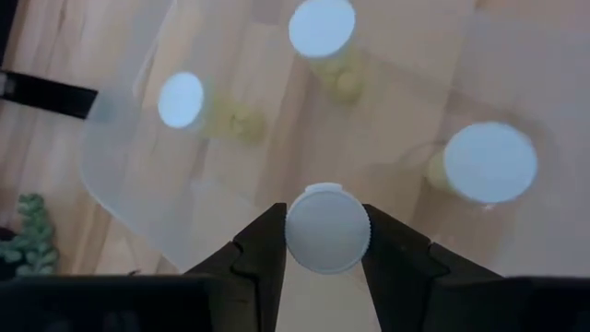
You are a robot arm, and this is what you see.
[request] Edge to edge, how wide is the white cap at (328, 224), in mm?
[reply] roughly 25 millimetres
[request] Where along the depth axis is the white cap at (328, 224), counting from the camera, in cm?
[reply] 9 centimetres from the camera.
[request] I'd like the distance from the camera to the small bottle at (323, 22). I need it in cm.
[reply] Its depth is about 12 centimetres.
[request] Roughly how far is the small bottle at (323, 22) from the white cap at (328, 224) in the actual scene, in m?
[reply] About 0.08 metres apart.
